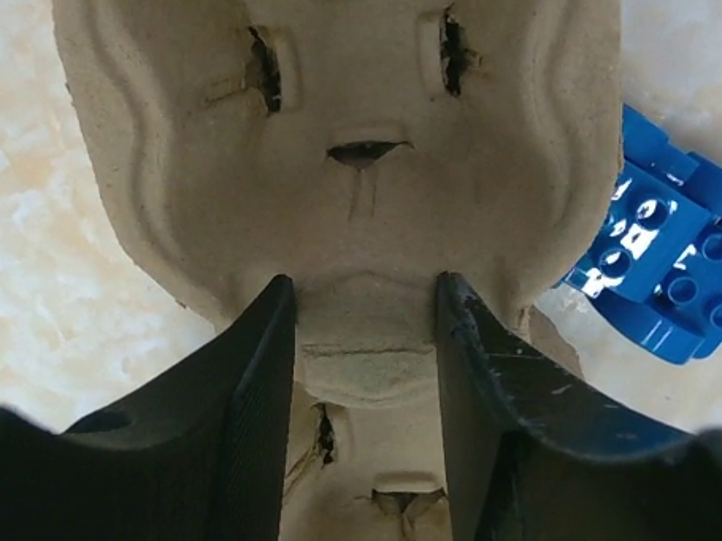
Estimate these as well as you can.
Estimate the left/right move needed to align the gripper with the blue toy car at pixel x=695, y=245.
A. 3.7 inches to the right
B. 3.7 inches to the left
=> A
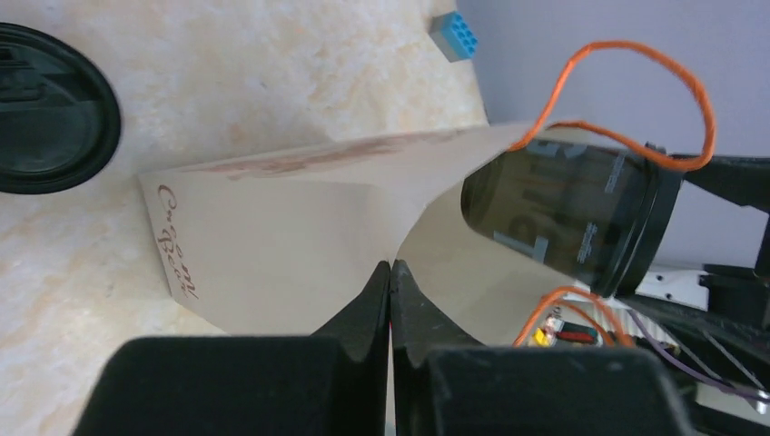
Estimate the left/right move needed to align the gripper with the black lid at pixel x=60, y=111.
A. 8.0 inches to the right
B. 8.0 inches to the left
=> B
